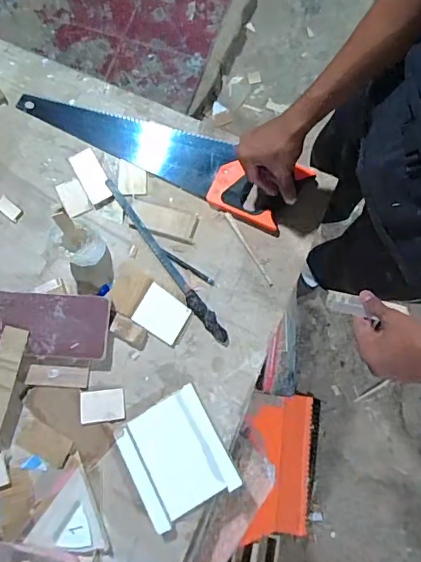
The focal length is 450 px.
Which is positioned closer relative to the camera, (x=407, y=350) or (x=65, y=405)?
(x=407, y=350)

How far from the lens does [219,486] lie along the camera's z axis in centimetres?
69.6

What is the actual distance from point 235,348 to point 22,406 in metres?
0.334

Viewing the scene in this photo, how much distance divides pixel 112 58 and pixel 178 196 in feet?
2.904

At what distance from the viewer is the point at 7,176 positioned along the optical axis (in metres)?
0.729

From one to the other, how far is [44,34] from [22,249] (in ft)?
3.289

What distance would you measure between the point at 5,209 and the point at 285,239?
47.0cm

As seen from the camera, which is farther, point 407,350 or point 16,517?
point 16,517

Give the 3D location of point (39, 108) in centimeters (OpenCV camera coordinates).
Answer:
(-30.8, -30.9, 74.0)

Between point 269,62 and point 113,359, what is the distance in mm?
1188

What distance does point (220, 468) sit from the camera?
2.220ft

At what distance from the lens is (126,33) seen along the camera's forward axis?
1348mm

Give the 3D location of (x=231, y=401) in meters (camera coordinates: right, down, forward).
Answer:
(0.027, 0.170, 0.711)

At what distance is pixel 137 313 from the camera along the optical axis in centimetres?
71.0

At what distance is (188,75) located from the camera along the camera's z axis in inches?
52.78

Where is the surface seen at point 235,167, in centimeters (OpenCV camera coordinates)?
(3.9, -18.5, 70.0)

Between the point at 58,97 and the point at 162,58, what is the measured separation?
0.723 m

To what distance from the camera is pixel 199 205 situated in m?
0.723

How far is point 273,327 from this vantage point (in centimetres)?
70.9

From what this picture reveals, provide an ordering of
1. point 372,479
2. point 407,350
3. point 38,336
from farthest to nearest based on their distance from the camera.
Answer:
point 372,479
point 38,336
point 407,350

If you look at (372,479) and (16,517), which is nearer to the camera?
(16,517)

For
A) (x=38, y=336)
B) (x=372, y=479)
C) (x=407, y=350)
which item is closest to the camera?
(x=407, y=350)

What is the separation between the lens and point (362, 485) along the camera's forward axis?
4.612 ft
